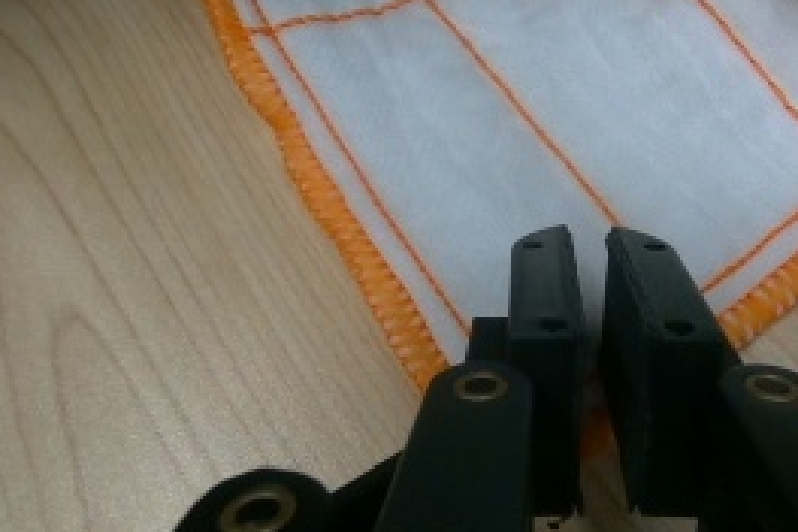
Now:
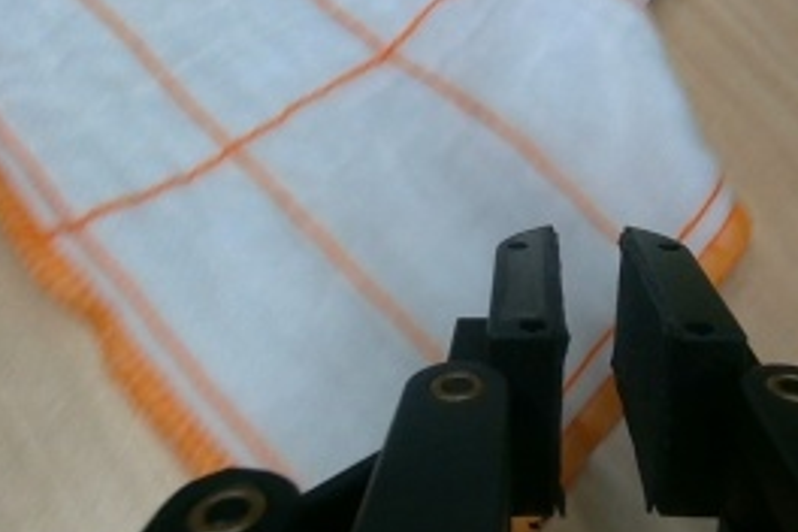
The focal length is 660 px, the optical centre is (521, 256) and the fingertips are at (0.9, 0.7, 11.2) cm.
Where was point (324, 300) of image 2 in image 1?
[498, 136]
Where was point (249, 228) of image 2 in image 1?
[432, 60]
